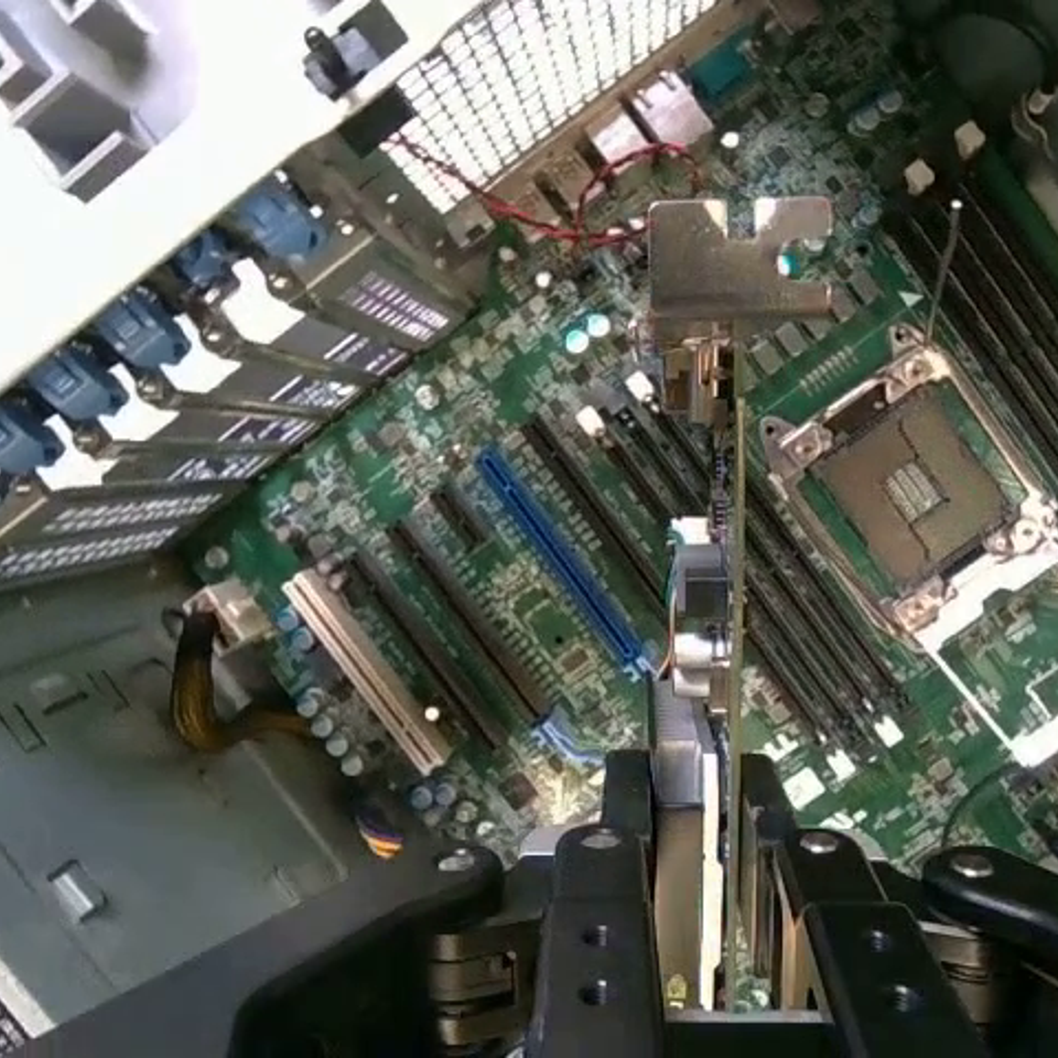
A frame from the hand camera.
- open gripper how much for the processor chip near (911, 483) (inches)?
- 1.9 in, roughly.
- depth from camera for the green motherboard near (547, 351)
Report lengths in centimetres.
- It's about 30.9 cm away.
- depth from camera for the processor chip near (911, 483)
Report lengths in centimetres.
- I'd say 30.6 cm.
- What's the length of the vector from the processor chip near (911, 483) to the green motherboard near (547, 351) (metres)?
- Roughly 0.137 m.
